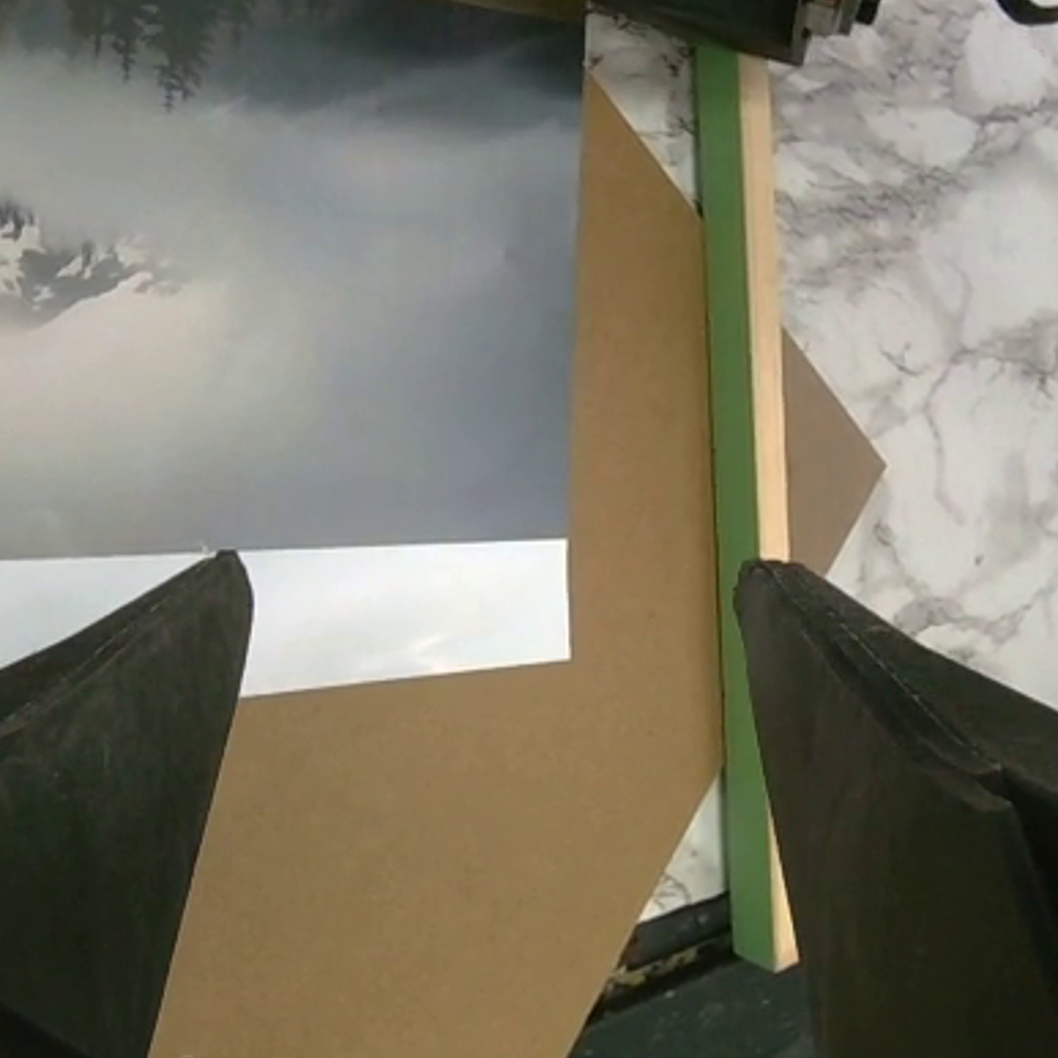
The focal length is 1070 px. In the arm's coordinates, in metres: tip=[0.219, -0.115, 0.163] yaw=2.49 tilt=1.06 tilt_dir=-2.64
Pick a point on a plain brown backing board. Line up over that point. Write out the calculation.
Plain brown backing board: pixel (436, 857)
Where the gripper would land: (183, 553)
Gap right in the picture: about 0.074 m
Gap up in the picture: about -0.089 m
Picture right, in the arm's axes = (cos(yaw), sin(yaw)) = (cos(2.49), sin(2.49)) = (-0.795, 0.606)
Picture up, in the arm's axes = (-sin(yaw), cos(yaw)) = (-0.606, -0.795)
Move = gap right * picture right + gap up * picture up = 0.074 * (-0.795, 0.606) + (-0.089) * (-0.606, -0.795) = (-0.005, 0.116) m
Goal = tip + move = (0.219, -0.115) + (-0.005, 0.116) = (0.214, 0.001) m
Distance to move = sqrt((-0.005)^2 + 0.116^2) = 0.116 m
Already lined up (within 0.02 m)? 0.116 >= 0.02, so no
